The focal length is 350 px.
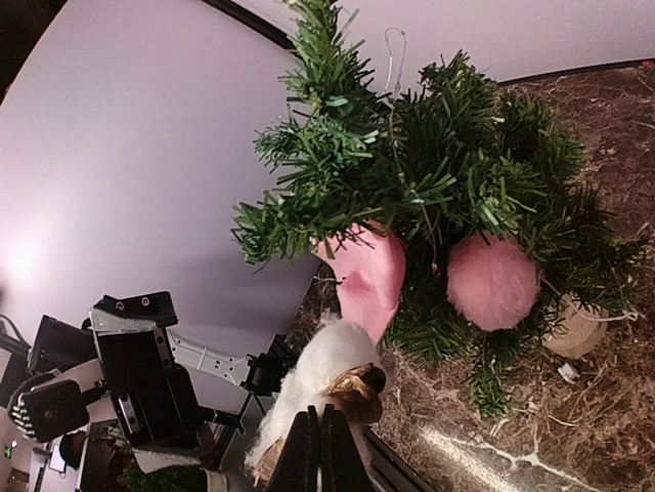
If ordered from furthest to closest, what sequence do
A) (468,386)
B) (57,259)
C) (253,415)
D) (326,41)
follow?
1. (253,415)
2. (57,259)
3. (468,386)
4. (326,41)

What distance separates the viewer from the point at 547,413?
32.2 cm

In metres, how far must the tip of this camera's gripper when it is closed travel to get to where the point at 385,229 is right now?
0.077

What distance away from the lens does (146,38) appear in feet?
2.247

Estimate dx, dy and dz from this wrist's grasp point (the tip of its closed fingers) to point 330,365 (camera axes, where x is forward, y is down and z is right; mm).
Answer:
(18, -13, 4)

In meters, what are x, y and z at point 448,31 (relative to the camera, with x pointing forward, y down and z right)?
(0.569, -0.424, 0.257)

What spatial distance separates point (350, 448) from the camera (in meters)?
0.070

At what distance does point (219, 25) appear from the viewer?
2.487ft

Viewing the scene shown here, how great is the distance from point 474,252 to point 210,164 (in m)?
0.752

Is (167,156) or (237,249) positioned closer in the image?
(167,156)

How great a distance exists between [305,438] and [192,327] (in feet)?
2.754

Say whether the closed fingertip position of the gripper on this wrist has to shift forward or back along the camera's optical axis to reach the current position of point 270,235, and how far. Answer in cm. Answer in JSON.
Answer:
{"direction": "forward", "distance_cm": 7.3}

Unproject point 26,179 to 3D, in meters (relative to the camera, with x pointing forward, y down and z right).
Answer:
(0.607, -0.155, -0.678)

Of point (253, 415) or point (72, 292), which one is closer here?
point (72, 292)

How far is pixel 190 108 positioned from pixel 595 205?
82.8cm

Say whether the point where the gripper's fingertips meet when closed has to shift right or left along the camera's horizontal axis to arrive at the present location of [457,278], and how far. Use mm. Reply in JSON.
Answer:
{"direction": "right", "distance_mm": 74}

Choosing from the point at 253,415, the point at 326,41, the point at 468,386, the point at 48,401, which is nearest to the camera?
the point at 326,41

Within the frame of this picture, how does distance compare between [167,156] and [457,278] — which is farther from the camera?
[167,156]

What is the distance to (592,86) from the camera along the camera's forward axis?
0.410 meters

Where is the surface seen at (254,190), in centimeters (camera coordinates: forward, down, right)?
(86.6, -14.2, -16.1)

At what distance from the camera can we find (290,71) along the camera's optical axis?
86.5 cm

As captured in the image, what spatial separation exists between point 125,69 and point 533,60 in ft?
2.920

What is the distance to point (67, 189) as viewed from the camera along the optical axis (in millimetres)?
659

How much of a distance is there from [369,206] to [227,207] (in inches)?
29.68

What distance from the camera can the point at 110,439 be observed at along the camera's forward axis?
82.4cm

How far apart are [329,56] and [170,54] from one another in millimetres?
800

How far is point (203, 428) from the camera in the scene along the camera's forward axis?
23.1 cm
